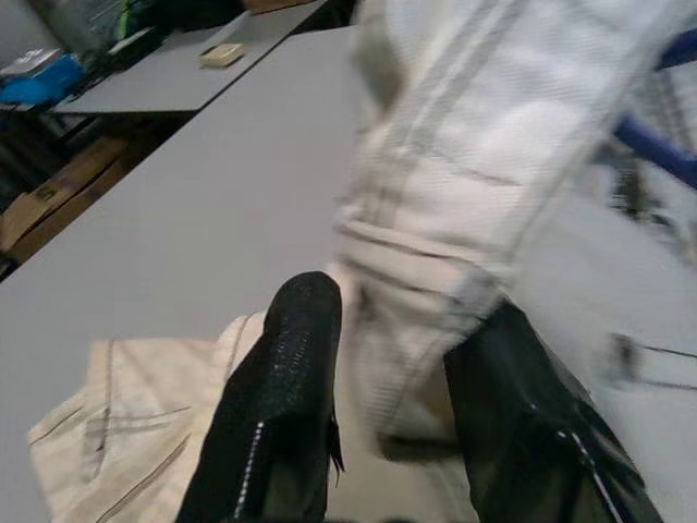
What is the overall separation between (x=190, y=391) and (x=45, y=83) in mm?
1148

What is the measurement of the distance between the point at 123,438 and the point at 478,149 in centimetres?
27.8

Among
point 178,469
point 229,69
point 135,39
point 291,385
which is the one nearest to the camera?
point 291,385

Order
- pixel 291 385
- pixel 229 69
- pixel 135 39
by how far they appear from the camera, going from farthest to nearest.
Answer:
pixel 135 39
pixel 229 69
pixel 291 385

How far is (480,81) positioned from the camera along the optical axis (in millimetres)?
72

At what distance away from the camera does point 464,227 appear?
69mm

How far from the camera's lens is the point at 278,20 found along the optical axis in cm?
82.4

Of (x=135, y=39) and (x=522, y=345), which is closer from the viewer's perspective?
(x=522, y=345)

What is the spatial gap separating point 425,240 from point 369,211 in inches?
0.57

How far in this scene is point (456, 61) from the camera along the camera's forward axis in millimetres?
73

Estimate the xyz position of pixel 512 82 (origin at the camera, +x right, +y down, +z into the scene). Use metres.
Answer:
(0.026, -0.029, 0.071)

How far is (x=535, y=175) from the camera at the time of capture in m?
0.07

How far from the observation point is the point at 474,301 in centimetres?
6.7

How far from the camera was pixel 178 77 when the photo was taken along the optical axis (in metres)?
0.82

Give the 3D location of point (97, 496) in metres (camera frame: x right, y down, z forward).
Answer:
(-0.143, 0.132, 0.248)

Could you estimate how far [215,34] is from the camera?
903 mm

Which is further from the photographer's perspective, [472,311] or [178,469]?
[178,469]

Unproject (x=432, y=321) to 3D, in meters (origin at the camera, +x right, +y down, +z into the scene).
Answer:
(0.013, 0.009, 0.070)

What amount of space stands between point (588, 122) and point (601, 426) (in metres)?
0.05

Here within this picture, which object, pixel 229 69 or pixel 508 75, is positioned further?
pixel 229 69

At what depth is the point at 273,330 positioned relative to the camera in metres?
0.07

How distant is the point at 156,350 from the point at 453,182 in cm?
28.3

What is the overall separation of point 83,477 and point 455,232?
12.48 inches
